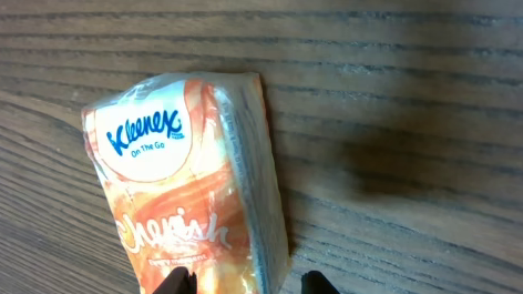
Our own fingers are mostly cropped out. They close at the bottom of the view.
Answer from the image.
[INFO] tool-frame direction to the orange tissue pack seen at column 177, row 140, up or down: up
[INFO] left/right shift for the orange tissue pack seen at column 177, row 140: left by 21mm
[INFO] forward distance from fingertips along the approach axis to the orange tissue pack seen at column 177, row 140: 15mm
